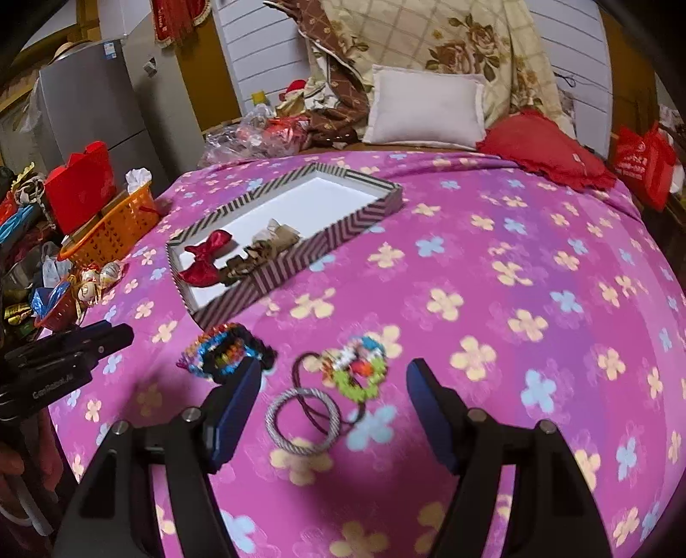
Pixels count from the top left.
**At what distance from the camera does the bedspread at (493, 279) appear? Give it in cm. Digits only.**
24.7

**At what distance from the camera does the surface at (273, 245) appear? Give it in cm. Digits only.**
27.5

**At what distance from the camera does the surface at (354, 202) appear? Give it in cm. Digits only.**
40.3

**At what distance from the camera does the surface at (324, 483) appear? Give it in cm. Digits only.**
15.0

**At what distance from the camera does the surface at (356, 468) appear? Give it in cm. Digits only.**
15.5

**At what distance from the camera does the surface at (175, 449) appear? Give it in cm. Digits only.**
5.6

